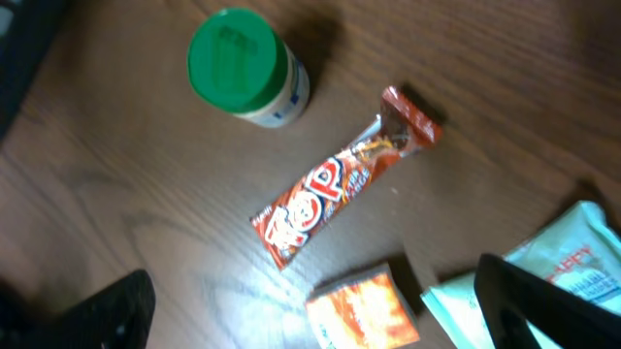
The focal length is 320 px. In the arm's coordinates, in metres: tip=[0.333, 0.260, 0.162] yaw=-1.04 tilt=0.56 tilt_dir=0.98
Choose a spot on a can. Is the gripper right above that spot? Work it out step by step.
Can: pixel (246, 72)
Spot straight below the gripper: (363, 230)
Error right in the image ≈ -0.063 m
Error up in the image ≈ 0.106 m
Image right, in the arm's axes = (cos(yaw), sin(yaw)) = (cos(-1.04), sin(-1.04)) = (0.506, -0.862)
Image up, in the arm's axes = (-sin(yaw), cos(yaw)) = (0.862, 0.506)
Move = error right × image right + error up × image up = -0.063 × (0.506, -0.862) + 0.106 × (0.862, 0.506) = (0.059, 0.108) m
New position = tip + move = (0.333, 0.260) + (0.059, 0.108) = (0.392, 0.368) m
Distance to move = √(0.059² + 0.108²) = 0.123 m
Lined up (within 0.02 m)? 0.123 ≥ 0.02, so no
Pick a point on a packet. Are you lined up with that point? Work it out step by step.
Packet: pixel (404, 132)
Spot straight below the gripper: (363, 230)
Error right in the image ≈ 0.031 m
Error up in the image ≈ 0.073 m
Image right, in the arm's axes = (cos(yaw), sin(yaw)) = (cos(-1.04), sin(-1.04)) = (0.506, -0.862)
Image up, in the arm's axes = (-sin(yaw), cos(yaw)) = (0.862, 0.506)
Move = error right × image right + error up × image up = 0.031 × (0.506, -0.862) + 0.073 × (0.862, 0.506) = (0.079, 0.010) m
New position = tip + move = (0.333, 0.260) + (0.079, 0.010) = (0.412, 0.270) m
Distance to move = √(0.079² + 0.010²) = 0.080 m
Lined up (within 0.02 m)? 0.080 ≥ 0.02, so no
